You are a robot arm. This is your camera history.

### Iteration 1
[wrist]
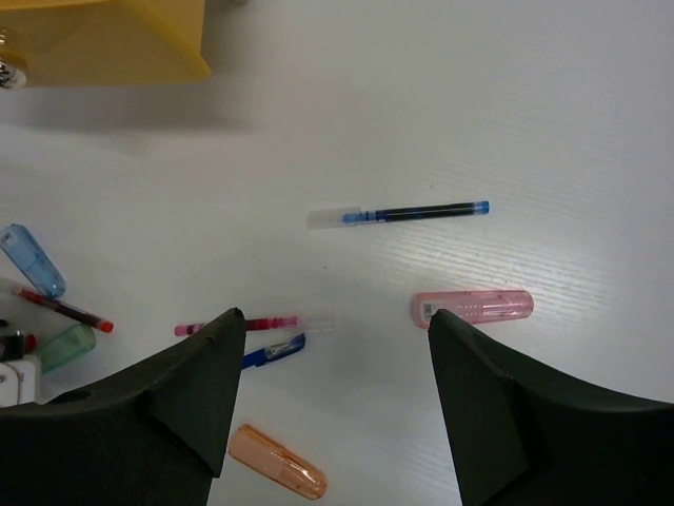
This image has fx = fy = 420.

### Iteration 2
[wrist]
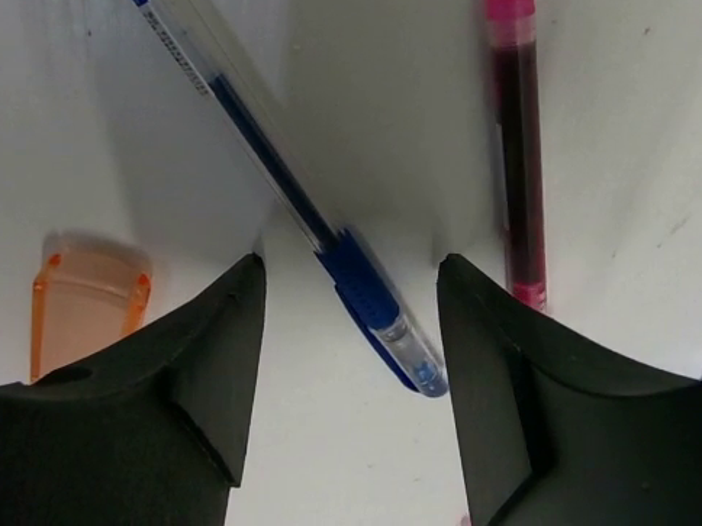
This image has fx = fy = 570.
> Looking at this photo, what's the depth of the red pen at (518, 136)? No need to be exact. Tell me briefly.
Somewhere near 13 cm.
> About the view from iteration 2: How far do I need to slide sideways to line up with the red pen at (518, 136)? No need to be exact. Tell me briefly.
Looks like 4 cm to the right.
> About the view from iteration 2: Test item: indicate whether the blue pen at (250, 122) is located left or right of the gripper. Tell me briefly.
Left, as far as I can tell.
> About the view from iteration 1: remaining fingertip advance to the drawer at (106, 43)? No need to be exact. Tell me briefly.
It's 15 cm.
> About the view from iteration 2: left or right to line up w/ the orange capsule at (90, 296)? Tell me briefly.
Left, no doubt.
